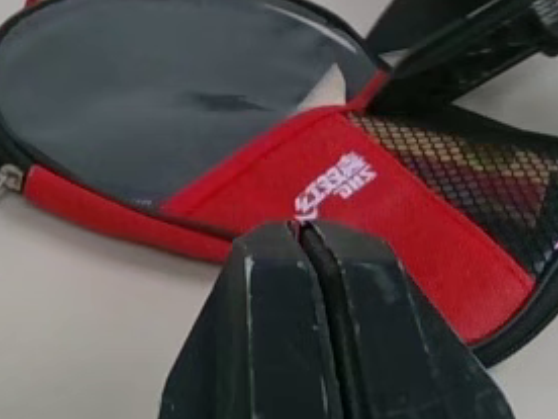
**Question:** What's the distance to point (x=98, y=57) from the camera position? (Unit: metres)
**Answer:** about 0.357 m

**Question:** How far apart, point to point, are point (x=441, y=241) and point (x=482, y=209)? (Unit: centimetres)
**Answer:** about 2.4 cm

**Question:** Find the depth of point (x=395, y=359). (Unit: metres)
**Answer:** about 0.068 m

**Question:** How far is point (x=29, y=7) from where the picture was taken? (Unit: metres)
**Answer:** about 0.382 m

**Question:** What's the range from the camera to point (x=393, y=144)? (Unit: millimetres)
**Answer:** about 309 mm

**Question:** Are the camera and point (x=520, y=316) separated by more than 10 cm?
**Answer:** yep

